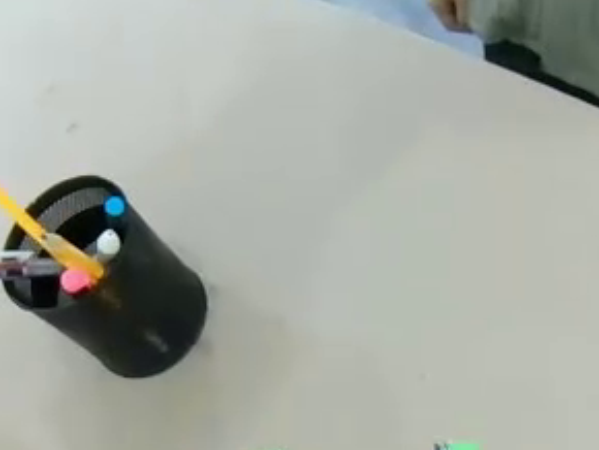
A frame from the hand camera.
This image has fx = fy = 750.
The distance between the lens and the spot at (255, 424) is 39.9 cm.
The distance between the lens and the spot at (193, 15) is 60.1 cm.
The distance between the lens and the spot at (273, 418) is 39.8 cm.
The distance between the lens and the spot at (155, 159) is 52.5 cm.
The distance between the lens and the spot at (174, 399) is 42.2 cm.
The distance between the lens and the spot at (593, 281) is 38.3 cm.
The camera is separated from the spot at (265, 345) by 42.3 cm.
